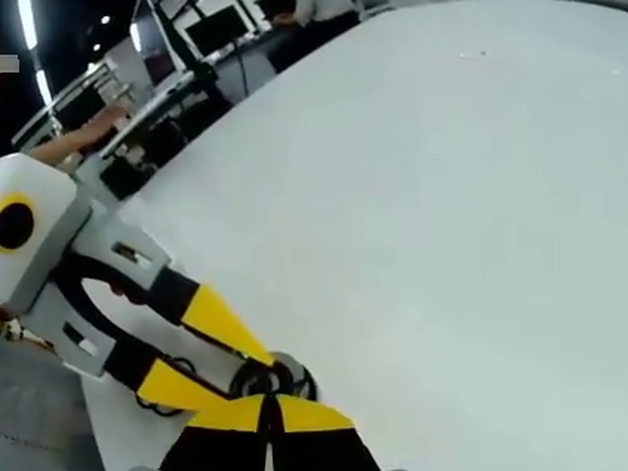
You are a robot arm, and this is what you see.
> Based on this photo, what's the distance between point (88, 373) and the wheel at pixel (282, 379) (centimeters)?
The distance is about 9.3 cm.
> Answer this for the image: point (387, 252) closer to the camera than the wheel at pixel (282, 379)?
No
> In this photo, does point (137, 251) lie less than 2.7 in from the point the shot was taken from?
No
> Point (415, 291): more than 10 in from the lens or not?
No
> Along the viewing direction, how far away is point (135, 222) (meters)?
0.407 m from the camera.
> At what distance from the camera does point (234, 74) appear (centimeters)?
187.7 cm.
